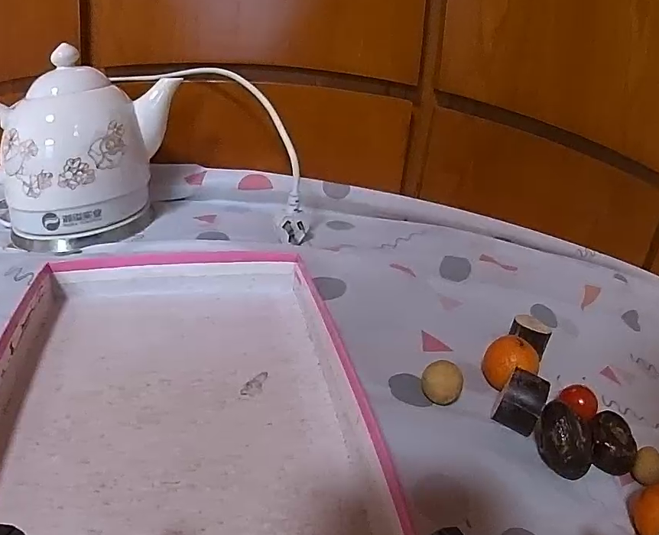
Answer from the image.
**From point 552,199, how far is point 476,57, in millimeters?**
About 198 millimeters

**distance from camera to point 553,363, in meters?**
About 0.355 meters

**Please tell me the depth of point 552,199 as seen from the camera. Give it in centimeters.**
About 56.1 centimeters

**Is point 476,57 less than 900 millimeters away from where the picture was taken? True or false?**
True

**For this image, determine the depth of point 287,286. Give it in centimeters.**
About 34.5 centimeters

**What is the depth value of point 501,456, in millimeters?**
About 240 millimeters

